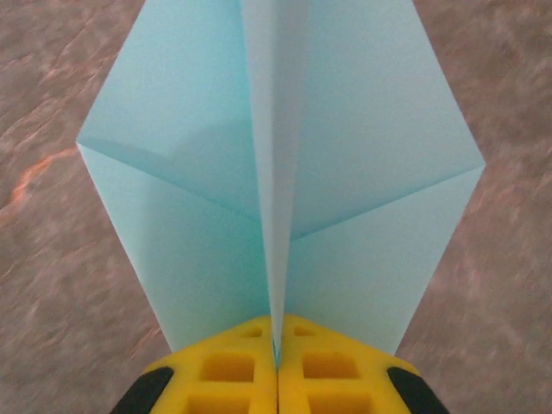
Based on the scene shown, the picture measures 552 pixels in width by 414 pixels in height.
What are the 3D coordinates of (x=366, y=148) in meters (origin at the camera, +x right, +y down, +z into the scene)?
(0.025, -0.016, 0.097)

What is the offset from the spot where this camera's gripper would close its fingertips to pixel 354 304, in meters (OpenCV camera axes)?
(0.021, -0.006, 0.005)

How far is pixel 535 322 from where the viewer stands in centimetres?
13.6

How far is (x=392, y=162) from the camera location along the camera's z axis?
0.096 meters

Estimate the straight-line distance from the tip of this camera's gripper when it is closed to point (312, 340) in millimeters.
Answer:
21

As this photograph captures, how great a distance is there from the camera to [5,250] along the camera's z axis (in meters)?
0.179

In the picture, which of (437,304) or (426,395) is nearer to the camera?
(426,395)

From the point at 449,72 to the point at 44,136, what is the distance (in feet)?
0.678

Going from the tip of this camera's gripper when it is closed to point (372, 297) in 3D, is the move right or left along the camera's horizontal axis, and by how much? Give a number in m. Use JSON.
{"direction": "right", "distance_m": 0.027}

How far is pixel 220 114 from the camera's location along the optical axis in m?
0.086

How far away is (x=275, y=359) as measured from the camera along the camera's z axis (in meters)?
0.067

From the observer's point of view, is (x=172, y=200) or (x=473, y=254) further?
(x=473, y=254)

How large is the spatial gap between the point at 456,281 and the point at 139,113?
5.36 inches

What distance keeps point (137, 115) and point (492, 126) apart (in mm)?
142

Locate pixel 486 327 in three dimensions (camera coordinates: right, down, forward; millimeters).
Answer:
(86, 51, 139)

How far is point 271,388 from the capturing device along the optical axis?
0.058m

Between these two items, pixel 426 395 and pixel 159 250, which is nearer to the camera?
pixel 426 395

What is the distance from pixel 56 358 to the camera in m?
0.169

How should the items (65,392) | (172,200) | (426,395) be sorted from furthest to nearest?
(65,392) > (172,200) > (426,395)

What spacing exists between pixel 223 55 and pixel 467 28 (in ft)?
0.406

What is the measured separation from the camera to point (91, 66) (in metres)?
0.179

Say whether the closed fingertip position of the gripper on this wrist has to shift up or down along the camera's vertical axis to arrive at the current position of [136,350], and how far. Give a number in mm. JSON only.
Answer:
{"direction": "down", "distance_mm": 36}

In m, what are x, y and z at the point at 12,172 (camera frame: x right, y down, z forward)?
(-0.146, -0.017, 0.182)

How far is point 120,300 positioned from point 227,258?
109 mm

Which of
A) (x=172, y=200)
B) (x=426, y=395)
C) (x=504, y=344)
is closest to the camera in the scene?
(x=426, y=395)

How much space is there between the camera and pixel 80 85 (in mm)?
179

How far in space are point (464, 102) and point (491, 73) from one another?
0.055 feet
